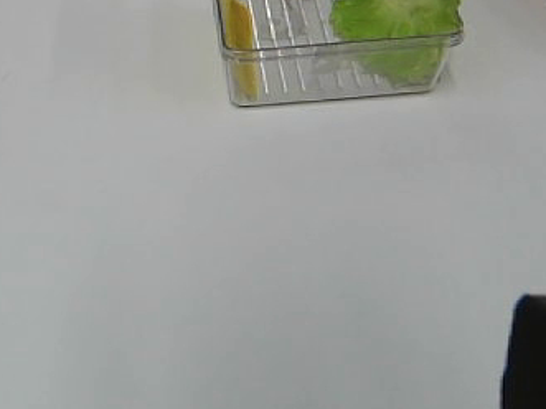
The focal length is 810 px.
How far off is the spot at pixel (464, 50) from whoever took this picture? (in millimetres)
514mm.
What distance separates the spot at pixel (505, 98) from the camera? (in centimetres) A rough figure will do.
49cm.
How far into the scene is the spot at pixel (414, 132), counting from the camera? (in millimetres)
472mm.
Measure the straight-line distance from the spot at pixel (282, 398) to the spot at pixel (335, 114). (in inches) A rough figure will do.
7in.
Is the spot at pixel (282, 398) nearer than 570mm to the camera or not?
Yes.
